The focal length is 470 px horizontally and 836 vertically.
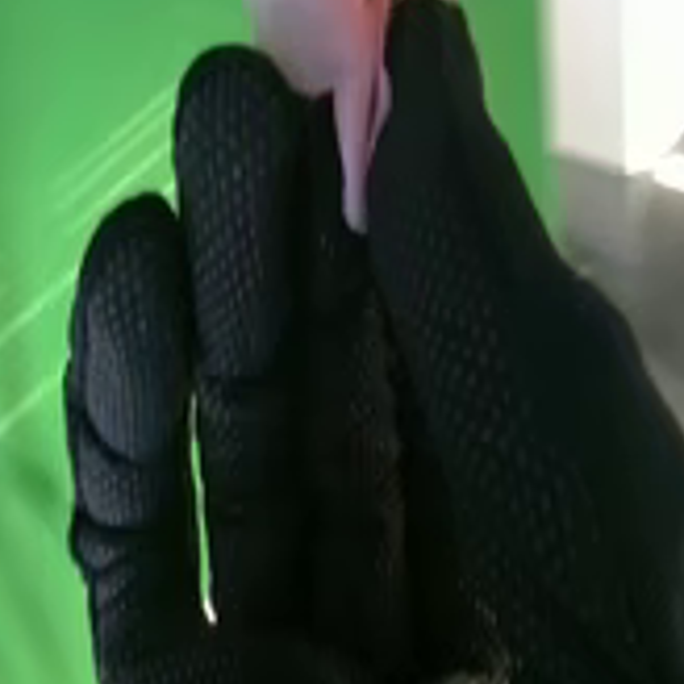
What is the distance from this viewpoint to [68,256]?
3.293 ft

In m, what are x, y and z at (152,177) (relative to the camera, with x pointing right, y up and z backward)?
(-0.428, 0.208, -1.041)

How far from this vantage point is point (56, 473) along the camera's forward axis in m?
1.086

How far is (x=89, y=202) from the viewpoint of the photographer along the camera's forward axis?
100.2cm

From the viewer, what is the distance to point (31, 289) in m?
0.985

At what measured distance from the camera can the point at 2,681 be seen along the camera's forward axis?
43.33 inches

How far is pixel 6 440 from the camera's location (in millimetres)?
1021

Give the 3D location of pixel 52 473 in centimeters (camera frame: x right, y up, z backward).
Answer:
(-69.8, -17.7, -108.1)

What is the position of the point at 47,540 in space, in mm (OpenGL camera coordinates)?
(-725, -274, -1103)

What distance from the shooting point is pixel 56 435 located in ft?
3.516

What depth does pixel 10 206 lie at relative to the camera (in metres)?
0.941

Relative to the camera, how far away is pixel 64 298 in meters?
1.017

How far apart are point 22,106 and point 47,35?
0.096m

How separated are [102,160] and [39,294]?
0.711 ft

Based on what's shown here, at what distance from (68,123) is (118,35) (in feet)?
0.483
